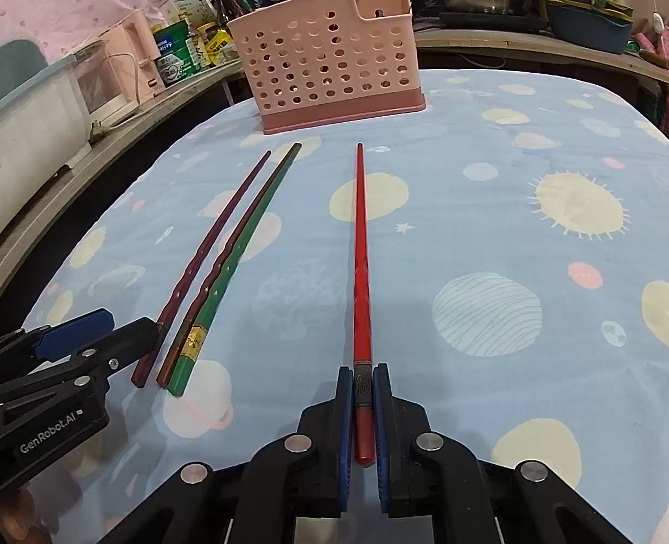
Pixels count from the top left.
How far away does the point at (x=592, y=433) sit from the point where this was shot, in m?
Roughly 0.086m.
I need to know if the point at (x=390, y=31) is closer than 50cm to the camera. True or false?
True
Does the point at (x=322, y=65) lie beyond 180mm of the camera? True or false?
True
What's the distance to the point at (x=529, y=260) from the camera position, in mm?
Close to 149mm.
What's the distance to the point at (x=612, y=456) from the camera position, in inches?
It's 3.0in away.
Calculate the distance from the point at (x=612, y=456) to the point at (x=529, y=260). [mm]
~103mm
